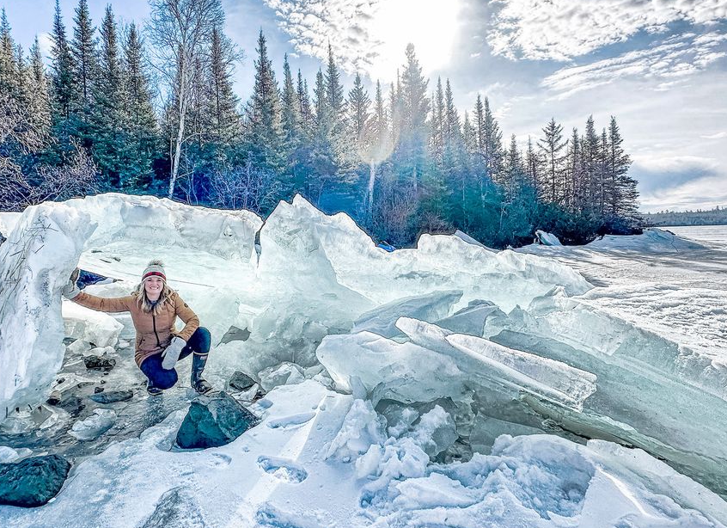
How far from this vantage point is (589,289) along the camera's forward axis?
4.74m

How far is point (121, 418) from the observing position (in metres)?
2.88

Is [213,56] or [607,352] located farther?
[213,56]

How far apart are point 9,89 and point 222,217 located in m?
15.5

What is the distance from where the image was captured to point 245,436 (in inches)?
106

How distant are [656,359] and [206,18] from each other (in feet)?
49.6

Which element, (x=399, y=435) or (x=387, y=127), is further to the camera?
(x=387, y=127)

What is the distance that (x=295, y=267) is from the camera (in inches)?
177

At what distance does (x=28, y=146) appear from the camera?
952 centimetres

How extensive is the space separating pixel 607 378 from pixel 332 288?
9.52ft

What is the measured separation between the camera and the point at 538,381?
2609 millimetres

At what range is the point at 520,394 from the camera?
125 inches

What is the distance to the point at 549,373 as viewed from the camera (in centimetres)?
261

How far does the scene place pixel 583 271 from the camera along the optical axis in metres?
7.95

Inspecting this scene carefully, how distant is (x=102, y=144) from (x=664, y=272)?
18347 mm

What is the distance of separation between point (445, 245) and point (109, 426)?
3.70 metres

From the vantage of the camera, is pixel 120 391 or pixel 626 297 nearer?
pixel 120 391

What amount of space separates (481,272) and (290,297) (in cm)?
241

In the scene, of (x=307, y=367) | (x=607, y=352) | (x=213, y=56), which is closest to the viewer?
(x=607, y=352)

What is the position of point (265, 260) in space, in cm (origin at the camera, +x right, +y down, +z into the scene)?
(-126, -6, 445)

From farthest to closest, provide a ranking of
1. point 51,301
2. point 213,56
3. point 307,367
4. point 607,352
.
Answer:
point 213,56, point 307,367, point 607,352, point 51,301

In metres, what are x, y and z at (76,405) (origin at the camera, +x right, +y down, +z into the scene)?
(-2.47, 1.19, 2.98)

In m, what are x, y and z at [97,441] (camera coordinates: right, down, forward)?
(-1.94, 1.27, 2.56)
